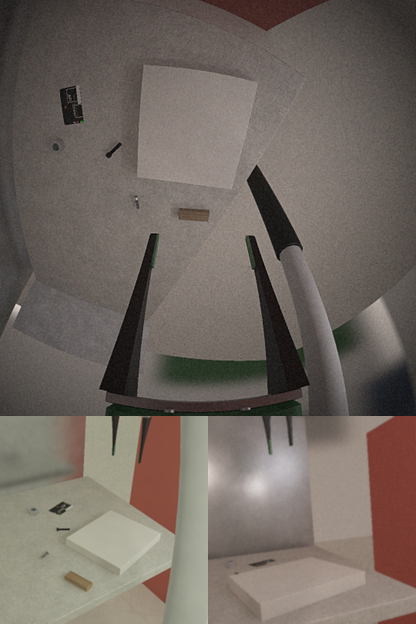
How far does the nut seen at (56, 147) lie from the point of view of this shot?
37.8cm

From the camera, how far is the card seen at (71, 105)?
33.2cm

What is the depth value of the surface at (157, 313)?
226.0cm

How far back is the block seen at (193, 214) relative to the box seen at (192, 125), as seen by the camera?
13.9cm

What distance is the bolt seen at (113, 150) from the camera at?
39.7cm

From the camera, how far is the surface at (317, 137)?
108.7cm

